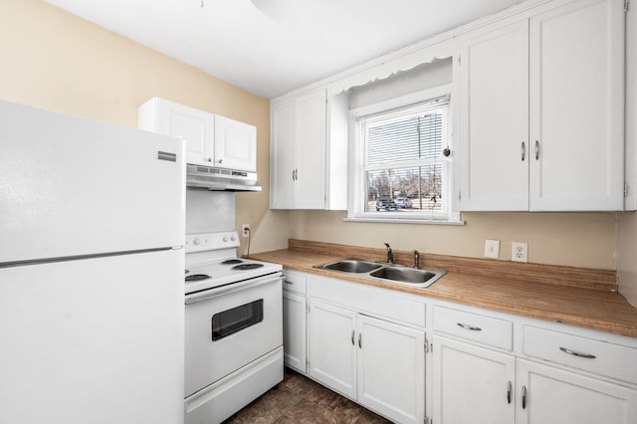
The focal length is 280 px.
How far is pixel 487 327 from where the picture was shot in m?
1.39

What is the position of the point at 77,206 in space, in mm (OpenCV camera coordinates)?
(-824, -19, 958)

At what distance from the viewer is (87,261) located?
984mm

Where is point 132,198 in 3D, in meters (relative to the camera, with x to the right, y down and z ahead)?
(-0.72, -0.05, 1.09)

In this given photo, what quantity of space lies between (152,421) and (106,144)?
3.64ft

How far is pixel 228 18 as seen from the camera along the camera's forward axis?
67.9 inches

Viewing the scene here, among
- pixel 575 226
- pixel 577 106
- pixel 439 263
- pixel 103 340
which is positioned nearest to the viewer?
pixel 103 340

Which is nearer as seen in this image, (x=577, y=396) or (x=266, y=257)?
(x=577, y=396)

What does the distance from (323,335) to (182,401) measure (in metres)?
1.04

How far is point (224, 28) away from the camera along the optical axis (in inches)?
71.6

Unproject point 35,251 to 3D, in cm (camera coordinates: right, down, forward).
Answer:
(-89, 12, 89)

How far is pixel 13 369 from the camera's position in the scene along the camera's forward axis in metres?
0.84

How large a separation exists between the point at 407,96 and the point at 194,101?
1762 millimetres

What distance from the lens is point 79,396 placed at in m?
0.96

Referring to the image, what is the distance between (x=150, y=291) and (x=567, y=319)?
1746mm

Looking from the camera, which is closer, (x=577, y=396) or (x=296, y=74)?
(x=577, y=396)

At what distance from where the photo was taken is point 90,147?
3.24 ft

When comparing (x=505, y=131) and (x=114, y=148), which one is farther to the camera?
(x=505, y=131)

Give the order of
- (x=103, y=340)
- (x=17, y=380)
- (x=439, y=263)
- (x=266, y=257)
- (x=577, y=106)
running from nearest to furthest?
(x=17, y=380)
(x=103, y=340)
(x=577, y=106)
(x=439, y=263)
(x=266, y=257)

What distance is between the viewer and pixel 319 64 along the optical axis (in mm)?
2268

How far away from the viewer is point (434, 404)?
1.55 metres

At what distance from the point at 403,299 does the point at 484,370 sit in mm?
500

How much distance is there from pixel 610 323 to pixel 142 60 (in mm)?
3015
